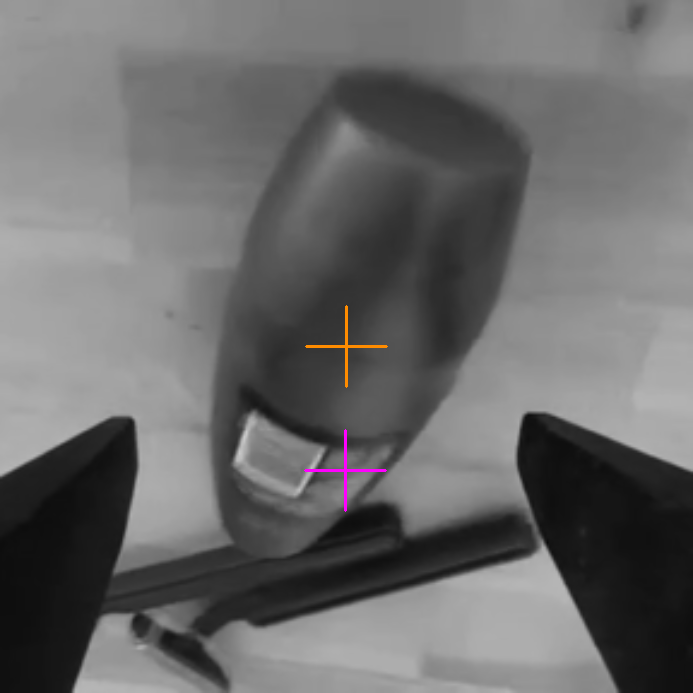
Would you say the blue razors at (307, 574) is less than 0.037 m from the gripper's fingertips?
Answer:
No.
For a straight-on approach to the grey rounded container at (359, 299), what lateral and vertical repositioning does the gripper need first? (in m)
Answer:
Correction is 0.001 m right and 0.027 m up.
